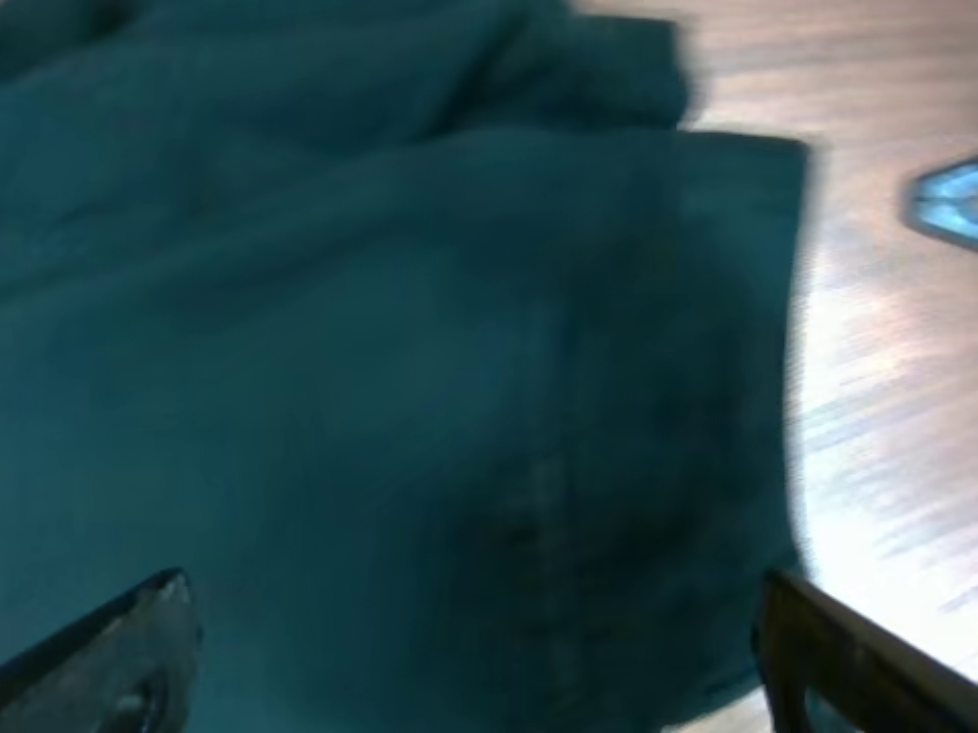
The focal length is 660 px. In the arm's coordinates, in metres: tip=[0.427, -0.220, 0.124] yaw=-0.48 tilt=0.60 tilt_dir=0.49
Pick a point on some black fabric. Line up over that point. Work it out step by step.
Black fabric: at (310, 277)
Spot straight below the gripper: (336, 478)
Gap right in the picture ≈ -0.010 m
Gap up in the picture ≈ 0.066 m
Picture right, in the arm's axes = (cos(yaw), sin(yaw)) = (cos(-0.48), sin(-0.48)) = (0.887, -0.462)
Picture up, in the arm's axes = (-sin(yaw), cos(yaw)) = (0.462, 0.887)
Move = gap right * picture right + gap up * picture up = -0.010 * (0.887, -0.462) + 0.066 * (0.462, 0.887) = (0.022, 0.063) m
Goal = tip + move = (0.427, -0.220) + (0.022, 0.063) = (0.449, -0.157) m
Distance to move = sqrt(0.022^2 + 0.063^2) = 0.067 m
Lined up before the move (within 0.02 m)? 0.067 >= 0.02, so no
